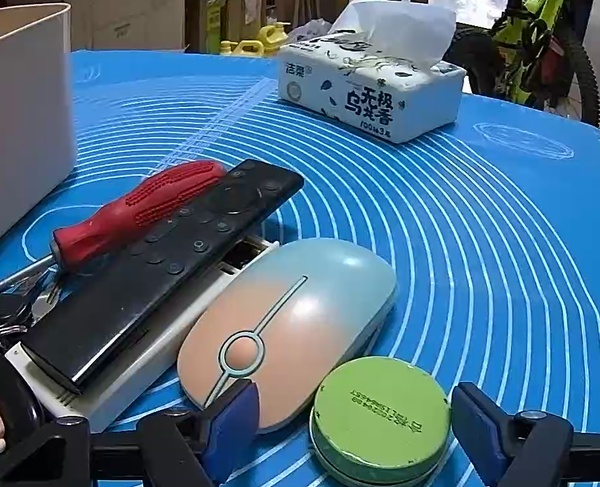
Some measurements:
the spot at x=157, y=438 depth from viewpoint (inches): 3.3
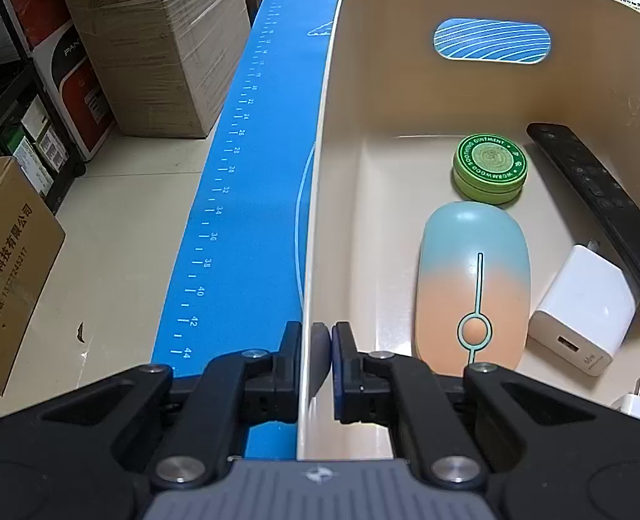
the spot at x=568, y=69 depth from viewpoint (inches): 10.5
